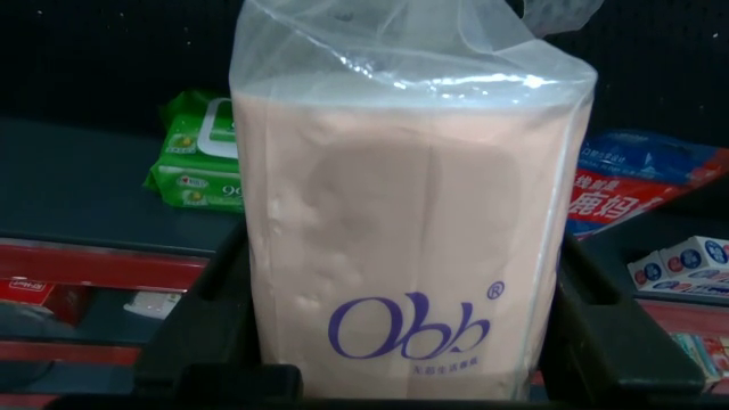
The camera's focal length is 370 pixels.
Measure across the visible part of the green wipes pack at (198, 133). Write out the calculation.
Real span ≈ 11.9 cm
Edge pixels: (192, 206), (202, 91)
Span in the image = √((202 − 192)² + (206 − 91)²) = 115 px
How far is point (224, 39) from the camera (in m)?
0.347
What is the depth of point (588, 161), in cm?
33.3
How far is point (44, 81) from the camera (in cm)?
37.2
